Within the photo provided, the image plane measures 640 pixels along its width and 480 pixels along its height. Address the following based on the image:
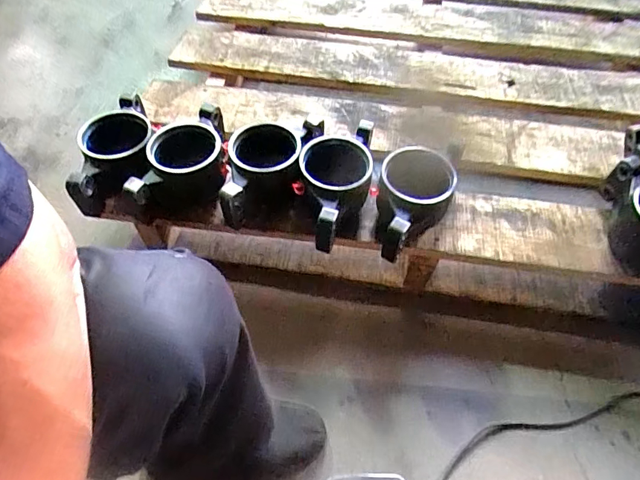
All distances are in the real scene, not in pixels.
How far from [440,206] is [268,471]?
46.3cm

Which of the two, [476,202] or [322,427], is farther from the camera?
[476,202]

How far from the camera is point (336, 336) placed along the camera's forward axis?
775 millimetres

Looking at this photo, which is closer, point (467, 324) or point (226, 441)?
point (226, 441)

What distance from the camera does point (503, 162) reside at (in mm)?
879

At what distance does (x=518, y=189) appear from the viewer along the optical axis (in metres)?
0.957

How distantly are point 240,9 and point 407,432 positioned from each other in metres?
1.002

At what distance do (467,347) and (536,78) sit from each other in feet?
2.176

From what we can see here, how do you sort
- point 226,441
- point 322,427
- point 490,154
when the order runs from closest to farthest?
point 226,441 < point 322,427 < point 490,154

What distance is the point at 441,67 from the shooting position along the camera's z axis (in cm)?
106.8

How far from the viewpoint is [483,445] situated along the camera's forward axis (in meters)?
0.673

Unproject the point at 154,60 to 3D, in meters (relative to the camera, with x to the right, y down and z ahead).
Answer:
(-0.440, -0.480, 1.197)

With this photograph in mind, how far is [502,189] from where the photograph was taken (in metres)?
0.964

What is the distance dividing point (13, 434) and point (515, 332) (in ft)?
2.520

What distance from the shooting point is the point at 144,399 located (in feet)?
0.856

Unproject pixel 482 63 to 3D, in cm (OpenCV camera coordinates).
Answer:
(38.4, -42.0, 106.3)

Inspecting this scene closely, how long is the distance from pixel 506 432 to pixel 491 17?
117.2 centimetres

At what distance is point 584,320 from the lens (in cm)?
80.8

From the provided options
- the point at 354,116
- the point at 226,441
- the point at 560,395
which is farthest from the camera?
the point at 354,116

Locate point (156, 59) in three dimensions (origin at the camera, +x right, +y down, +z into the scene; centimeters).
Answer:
(-43.7, -48.2, 119.7)

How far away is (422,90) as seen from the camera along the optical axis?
3.328 feet

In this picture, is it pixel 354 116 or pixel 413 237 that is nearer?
pixel 413 237

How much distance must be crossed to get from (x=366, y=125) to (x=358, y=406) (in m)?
0.464
